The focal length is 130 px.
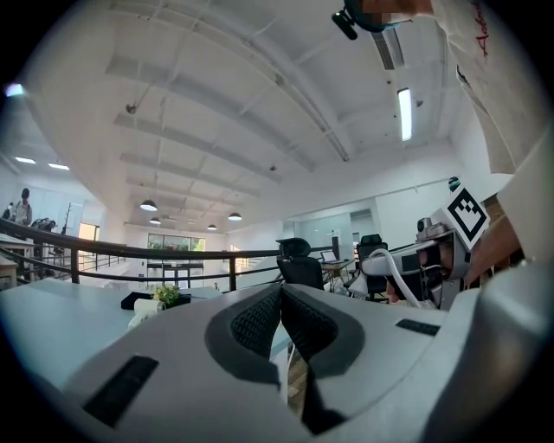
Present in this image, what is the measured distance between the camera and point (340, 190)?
142.69 inches

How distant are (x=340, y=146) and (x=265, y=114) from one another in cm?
198.0

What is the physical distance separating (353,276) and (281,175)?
14.102 feet

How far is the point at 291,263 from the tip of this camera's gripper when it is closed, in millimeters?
953

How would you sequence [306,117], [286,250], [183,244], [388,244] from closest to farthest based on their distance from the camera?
[286,250], [306,117], [388,244], [183,244]

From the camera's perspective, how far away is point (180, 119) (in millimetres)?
2154

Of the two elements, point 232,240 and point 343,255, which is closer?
point 343,255

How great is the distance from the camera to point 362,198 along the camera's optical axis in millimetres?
3176

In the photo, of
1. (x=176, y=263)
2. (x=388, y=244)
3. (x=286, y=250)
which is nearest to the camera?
(x=286, y=250)

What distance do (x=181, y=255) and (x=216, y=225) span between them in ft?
21.948

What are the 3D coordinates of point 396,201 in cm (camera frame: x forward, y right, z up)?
(259.7, 295.5, 42.9)

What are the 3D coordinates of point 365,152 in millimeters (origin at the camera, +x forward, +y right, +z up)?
(3094, 2480, 1877)

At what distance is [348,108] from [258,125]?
1.973 m

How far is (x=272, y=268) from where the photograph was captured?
5.744 feet

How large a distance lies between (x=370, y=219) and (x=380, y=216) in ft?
7.208

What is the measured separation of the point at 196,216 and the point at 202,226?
0.620m

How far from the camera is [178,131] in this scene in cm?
249.4

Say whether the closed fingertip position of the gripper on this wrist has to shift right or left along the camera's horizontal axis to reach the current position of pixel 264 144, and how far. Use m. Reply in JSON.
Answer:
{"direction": "left", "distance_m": 0.408}

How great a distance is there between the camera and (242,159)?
395.0 centimetres

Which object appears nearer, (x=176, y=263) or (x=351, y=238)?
(x=351, y=238)

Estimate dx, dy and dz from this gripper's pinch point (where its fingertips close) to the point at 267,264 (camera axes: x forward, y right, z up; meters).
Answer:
(3.132, -0.289, -1.136)

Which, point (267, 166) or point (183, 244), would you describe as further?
point (183, 244)

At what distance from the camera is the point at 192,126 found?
8.030 feet

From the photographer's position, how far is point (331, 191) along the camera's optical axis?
3810 millimetres

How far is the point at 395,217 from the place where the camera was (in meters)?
2.618

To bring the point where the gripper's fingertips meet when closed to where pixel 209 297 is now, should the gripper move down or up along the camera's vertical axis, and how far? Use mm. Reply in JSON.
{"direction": "down", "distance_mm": 418}

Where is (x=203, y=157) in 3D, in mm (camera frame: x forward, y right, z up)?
(3602, -2383, 1924)
